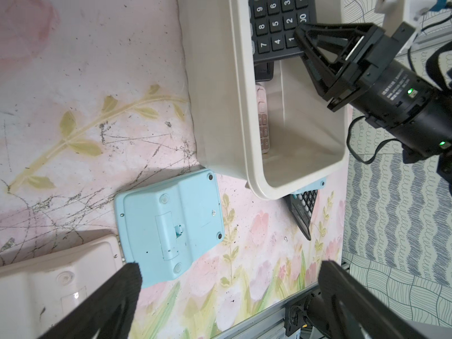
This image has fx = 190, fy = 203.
(1) pointing at the calculator at (276, 15): required horizontal and vertical move
Solution: 2.3 inches to the right, 5.4 inches up
(2) Is the gripper pointing at the storage box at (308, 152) tightly enough, meaning within 2 inches? Answer yes or no.
Solution: no
